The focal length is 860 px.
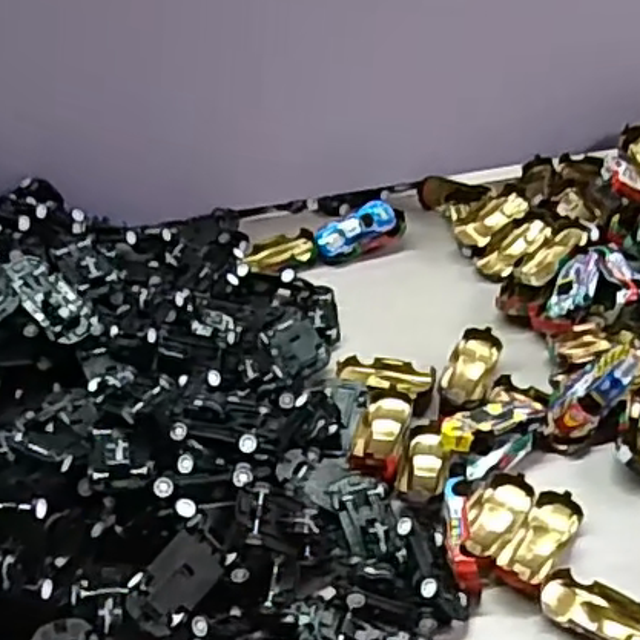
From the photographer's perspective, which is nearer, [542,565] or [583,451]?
[542,565]

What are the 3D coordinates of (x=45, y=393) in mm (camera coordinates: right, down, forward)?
(-169, 46, 533)

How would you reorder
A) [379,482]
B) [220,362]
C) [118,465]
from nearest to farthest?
[118,465] → [379,482] → [220,362]

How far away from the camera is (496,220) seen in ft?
2.102

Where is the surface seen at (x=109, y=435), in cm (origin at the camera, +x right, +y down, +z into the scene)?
(-11.0, 6.1, 45.0)

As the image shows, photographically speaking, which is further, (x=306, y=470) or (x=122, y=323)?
(x=122, y=323)

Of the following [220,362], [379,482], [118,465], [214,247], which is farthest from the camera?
[214,247]

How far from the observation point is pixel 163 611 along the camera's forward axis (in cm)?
39.3

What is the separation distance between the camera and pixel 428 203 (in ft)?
2.229

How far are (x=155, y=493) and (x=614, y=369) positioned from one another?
0.873ft

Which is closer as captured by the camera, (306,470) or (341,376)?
(306,470)

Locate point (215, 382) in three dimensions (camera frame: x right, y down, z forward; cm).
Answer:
(-6.2, 3.8, 51.5)

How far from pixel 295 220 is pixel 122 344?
217 mm

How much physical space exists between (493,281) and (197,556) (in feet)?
1.027

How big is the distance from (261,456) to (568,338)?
0.724 feet

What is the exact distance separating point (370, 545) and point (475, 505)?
65mm

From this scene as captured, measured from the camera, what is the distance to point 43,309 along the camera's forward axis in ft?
1.731

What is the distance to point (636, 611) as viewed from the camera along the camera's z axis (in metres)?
0.407

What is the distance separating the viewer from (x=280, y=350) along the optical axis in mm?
557

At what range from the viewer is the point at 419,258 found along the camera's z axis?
64.3 centimetres

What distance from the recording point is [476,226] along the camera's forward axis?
2.106 ft

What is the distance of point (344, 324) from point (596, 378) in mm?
175

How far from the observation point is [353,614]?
0.405 metres
